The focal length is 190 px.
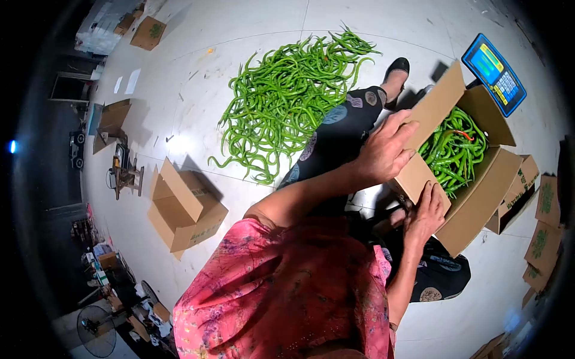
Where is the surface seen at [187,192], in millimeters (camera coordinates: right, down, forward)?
(-436, 45, 675)

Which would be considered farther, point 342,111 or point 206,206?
point 206,206

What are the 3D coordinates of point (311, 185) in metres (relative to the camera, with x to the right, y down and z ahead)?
(0.031, 0.007, 0.320)

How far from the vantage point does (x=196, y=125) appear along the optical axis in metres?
0.94

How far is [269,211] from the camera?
0.34 meters

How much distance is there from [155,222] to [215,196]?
1.288 feet

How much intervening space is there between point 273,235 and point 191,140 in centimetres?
91.8

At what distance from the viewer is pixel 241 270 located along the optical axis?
0.21 meters

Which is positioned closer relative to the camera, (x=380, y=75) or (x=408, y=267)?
(x=408, y=267)

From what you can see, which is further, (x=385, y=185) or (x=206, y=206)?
(x=206, y=206)

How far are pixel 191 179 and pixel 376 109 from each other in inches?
36.22

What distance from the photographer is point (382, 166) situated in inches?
10.42

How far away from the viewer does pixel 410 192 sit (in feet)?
1.21

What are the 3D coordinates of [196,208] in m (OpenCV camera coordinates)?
(-0.389, 0.111, 0.666)

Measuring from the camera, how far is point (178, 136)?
0.99 m

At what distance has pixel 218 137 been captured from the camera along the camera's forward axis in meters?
0.89

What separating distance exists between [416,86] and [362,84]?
28.0 centimetres

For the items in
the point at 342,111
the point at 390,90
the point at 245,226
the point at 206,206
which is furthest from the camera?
the point at 206,206

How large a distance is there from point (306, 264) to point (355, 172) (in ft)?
0.55

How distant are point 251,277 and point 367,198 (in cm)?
62.3

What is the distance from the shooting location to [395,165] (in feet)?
0.89

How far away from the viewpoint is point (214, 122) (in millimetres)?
891

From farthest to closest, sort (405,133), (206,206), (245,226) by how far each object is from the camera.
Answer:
(206,206) > (245,226) > (405,133)
